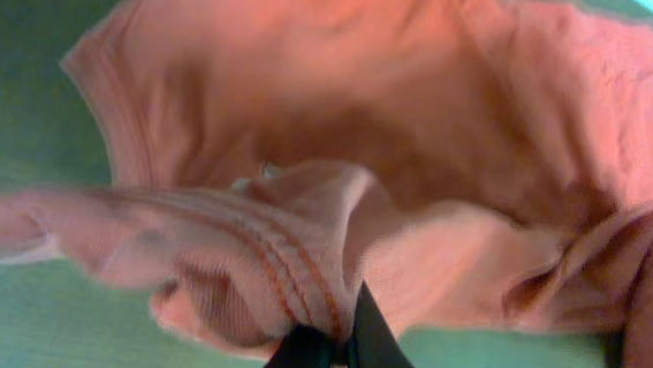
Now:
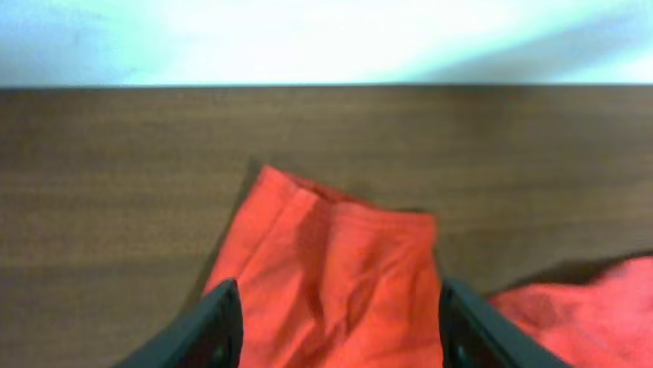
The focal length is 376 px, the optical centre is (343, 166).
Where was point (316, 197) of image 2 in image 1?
out of view
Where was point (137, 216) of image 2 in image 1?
out of view
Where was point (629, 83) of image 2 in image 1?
[642, 5]
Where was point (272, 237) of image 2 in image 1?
out of view
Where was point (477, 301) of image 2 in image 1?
on the gripper
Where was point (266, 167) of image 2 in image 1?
out of view
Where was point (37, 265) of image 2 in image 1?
out of view
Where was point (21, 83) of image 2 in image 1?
out of view
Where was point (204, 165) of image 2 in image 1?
out of view
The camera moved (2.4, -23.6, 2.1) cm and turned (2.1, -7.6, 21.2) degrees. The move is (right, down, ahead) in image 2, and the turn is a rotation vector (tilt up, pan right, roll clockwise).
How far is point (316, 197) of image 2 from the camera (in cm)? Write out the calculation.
In image 1: out of view, so can't triangulate
Depth ≈ 31.7 cm
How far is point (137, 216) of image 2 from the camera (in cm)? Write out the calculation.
In image 1: out of view, so can't triangulate
Depth ≈ 29.5 cm
